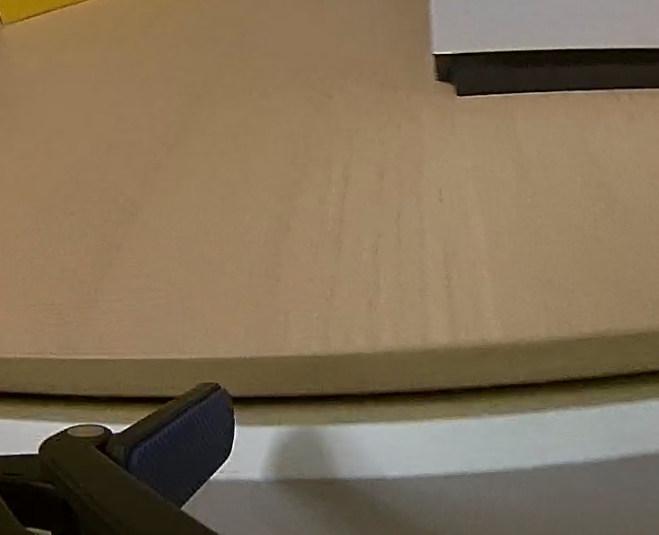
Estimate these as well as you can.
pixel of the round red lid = not in this picture
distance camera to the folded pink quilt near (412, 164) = not in frame
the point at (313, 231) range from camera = 0.236 m
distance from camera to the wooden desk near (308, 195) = 0.252 m
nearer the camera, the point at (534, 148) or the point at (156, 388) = the point at (156, 388)
